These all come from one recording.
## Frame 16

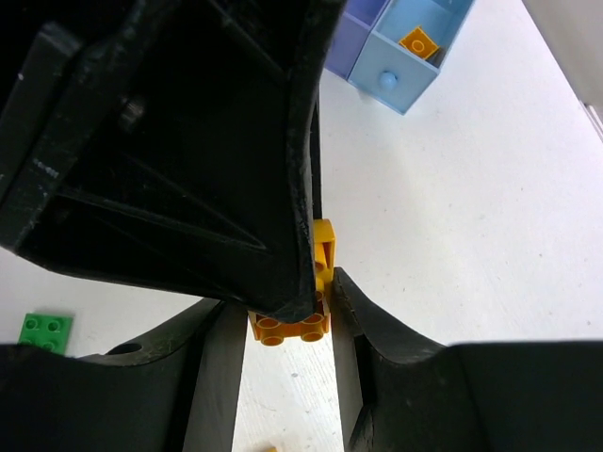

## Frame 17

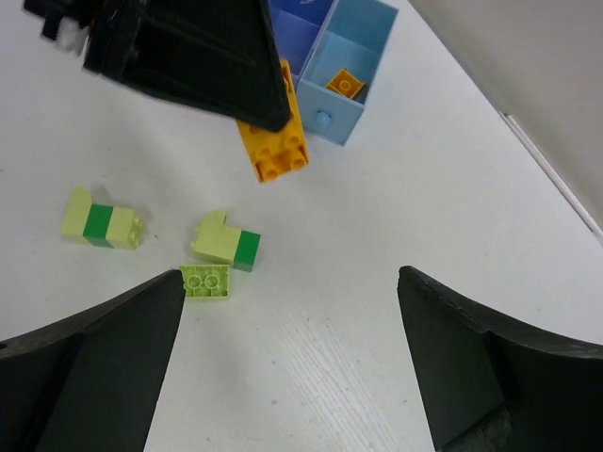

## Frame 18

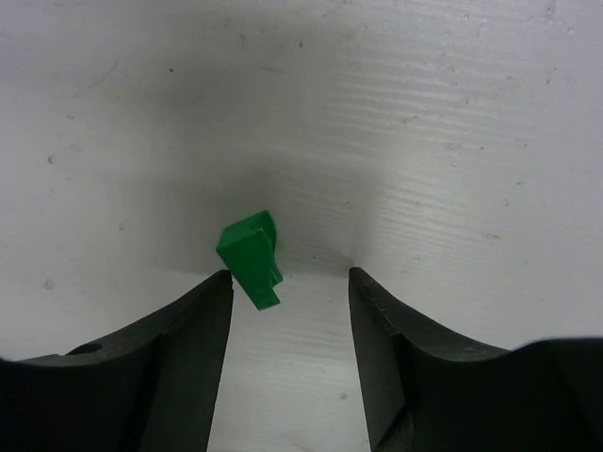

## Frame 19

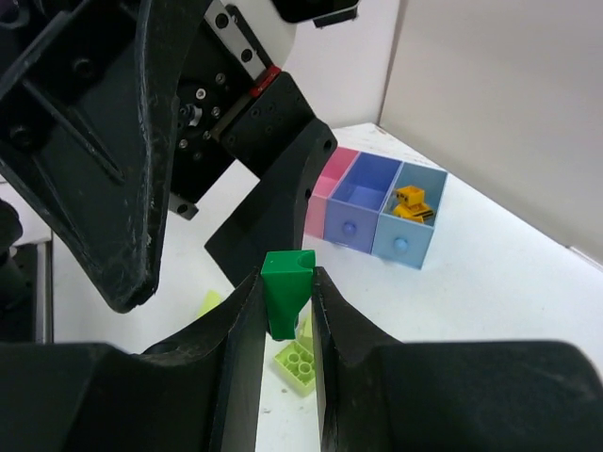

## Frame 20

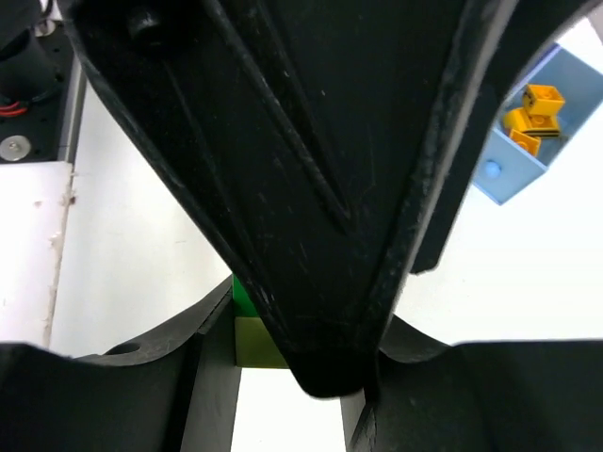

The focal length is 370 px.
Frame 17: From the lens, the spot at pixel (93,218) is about 13.2 inches away.
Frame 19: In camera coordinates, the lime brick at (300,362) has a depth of 15.1 inches.
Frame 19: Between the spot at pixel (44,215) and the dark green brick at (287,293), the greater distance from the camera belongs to the dark green brick at (287,293).
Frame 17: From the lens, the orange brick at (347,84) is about 16.9 inches away.
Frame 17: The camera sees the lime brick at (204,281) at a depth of 13.6 inches.
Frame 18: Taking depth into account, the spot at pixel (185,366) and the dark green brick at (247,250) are 2.0 inches apart.
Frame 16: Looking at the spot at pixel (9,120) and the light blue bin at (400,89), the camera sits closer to the spot at pixel (9,120).
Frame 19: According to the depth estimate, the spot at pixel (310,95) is 32.0 inches from the camera.
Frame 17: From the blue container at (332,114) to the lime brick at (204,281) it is 8.7 inches.
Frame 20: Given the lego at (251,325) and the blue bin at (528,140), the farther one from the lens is the blue bin.
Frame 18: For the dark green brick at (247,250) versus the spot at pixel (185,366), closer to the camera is the spot at pixel (185,366).
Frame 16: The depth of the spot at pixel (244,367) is 12.6 inches.
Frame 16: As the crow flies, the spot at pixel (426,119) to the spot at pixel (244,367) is 12.6 inches.
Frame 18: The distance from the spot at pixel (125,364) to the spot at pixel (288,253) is 3.7 inches.
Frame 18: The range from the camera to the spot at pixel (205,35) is 4.4 inches.
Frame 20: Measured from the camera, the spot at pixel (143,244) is 14.0 inches away.
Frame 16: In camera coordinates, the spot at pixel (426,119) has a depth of 16.3 inches.
